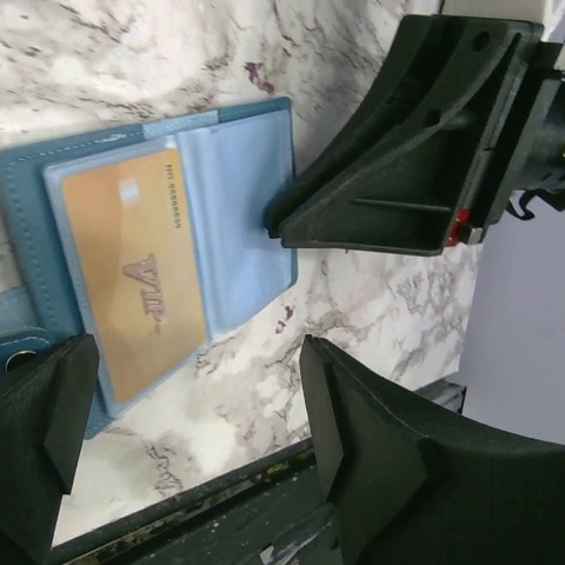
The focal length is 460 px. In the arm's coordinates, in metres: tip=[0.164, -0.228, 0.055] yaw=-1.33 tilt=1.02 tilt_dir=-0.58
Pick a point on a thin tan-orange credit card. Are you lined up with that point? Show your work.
Thin tan-orange credit card: pixel (132, 260)
Going straight down, the gripper lands at: (129, 324)
Gap right in the picture ≈ 0.003 m
Gap up in the picture ≈ 0.024 m
Picture right, in the arm's axes = (cos(yaw), sin(yaw)) = (cos(-1.33), sin(-1.33)) = (0.238, -0.971)
Picture up, in the arm's axes = (-sin(yaw), cos(yaw)) = (0.971, 0.238)
Move = gap right * picture right + gap up * picture up = 0.003 * (0.238, -0.971) + 0.024 * (0.971, 0.238) = (0.024, 0.003) m
Target = tip + move = (0.164, -0.228) + (0.024, 0.003) = (0.188, -0.225) m
Distance to move = sqrt(0.024^2 + 0.003^2) = 0.024 m
Lined up (within 0.02 m)? 0.024 >= 0.02, so no
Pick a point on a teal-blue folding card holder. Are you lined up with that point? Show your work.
Teal-blue folding card holder: pixel (237, 236)
Going straight down, the gripper lands at: (129, 324)
Gap right in the picture ≈ 0.065 m
Gap up in the picture ≈ 0.026 m
Picture right, in the arm's axes = (cos(yaw), sin(yaw)) = (cos(-1.33), sin(-1.33)) = (0.238, -0.971)
Picture up, in the arm's axes = (-sin(yaw), cos(yaw)) = (0.971, 0.238)
Move = gap right * picture right + gap up * picture up = 0.065 * (0.238, -0.971) + 0.026 * (0.971, 0.238) = (0.041, -0.057) m
Target = tip + move = (0.164, -0.228) + (0.041, -0.057) = (0.205, -0.285) m
Distance to move = sqrt(0.041^2 + (-0.057)^2) = 0.070 m
Lined up (within 0.02 m)? 0.070 >= 0.02, so no
